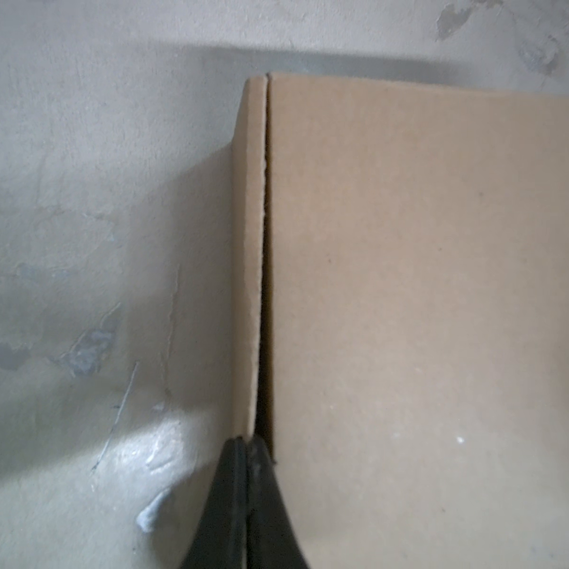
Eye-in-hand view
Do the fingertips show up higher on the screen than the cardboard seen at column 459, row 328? no
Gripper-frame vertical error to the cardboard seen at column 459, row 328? 2.8 centimetres up
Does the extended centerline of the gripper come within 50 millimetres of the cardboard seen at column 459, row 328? no
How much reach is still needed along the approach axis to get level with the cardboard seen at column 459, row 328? 2.2 centimetres
